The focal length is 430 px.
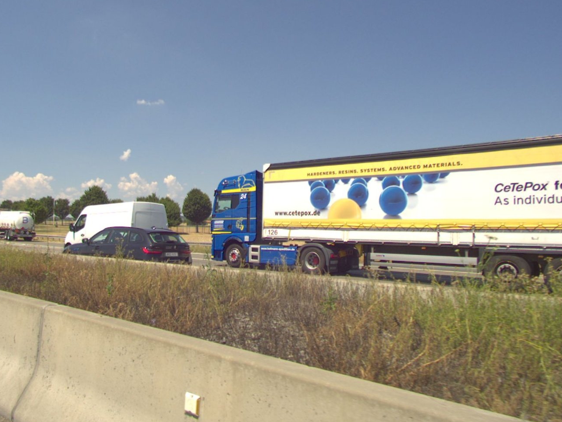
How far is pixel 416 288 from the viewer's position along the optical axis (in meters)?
12.7

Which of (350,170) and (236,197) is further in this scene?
(236,197)

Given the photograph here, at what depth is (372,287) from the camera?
40.0 feet

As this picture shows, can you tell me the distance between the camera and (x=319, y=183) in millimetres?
15417

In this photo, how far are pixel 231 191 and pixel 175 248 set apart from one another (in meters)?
7.85

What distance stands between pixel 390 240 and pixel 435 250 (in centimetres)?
127

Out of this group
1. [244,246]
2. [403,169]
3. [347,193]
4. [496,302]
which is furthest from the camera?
[244,246]

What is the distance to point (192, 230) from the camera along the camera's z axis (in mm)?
10802

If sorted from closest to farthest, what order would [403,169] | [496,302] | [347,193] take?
[496,302]
[403,169]
[347,193]

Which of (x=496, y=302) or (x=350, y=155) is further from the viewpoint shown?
(x=350, y=155)

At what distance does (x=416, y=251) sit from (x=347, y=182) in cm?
300

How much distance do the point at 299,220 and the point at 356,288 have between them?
455cm

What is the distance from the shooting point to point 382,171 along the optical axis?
560 inches

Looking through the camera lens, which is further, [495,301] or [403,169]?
[403,169]

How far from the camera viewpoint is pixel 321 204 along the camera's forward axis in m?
15.3

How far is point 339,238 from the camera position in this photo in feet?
49.4

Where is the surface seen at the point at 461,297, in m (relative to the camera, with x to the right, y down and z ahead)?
(4.13, 1.94, 10.65)

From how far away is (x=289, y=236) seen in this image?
1605 centimetres

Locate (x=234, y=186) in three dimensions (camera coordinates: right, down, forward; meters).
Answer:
(-1.92, -0.99, 17.71)

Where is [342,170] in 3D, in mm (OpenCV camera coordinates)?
(2033, -1309, 15003)

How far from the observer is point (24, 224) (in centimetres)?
4533

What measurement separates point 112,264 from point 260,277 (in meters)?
7.52

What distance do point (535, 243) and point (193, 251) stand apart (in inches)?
341
